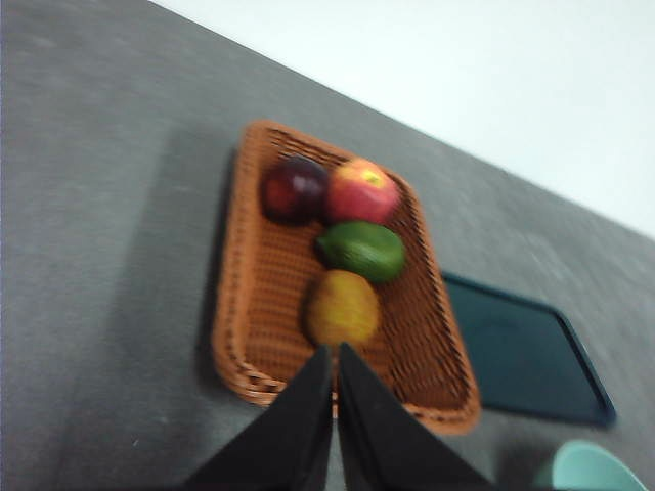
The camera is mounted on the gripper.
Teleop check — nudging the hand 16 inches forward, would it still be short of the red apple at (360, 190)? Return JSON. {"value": false}
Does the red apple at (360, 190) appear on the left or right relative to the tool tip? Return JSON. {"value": "right"}
